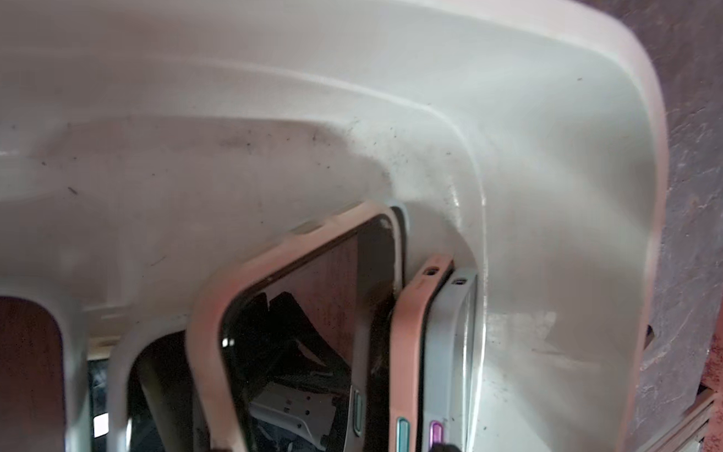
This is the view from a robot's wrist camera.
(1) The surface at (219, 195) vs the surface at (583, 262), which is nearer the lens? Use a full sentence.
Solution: Of the surface at (219, 195) and the surface at (583, 262), the camera is closer to the surface at (219, 195).
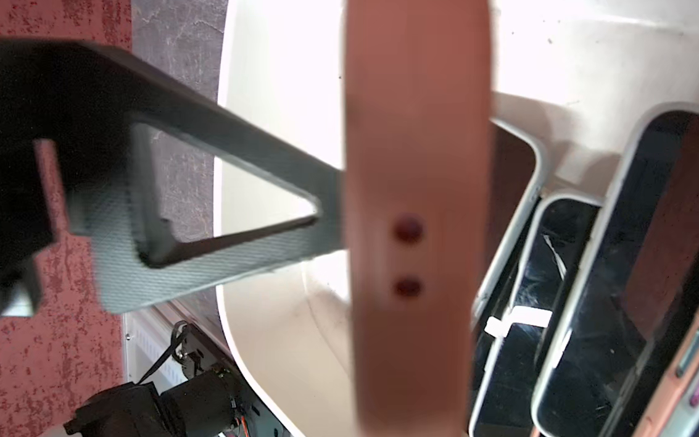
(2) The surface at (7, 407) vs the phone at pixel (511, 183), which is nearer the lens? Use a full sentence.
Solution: Of the surface at (7, 407) and the phone at pixel (511, 183), the camera is closer to the phone at pixel (511, 183).
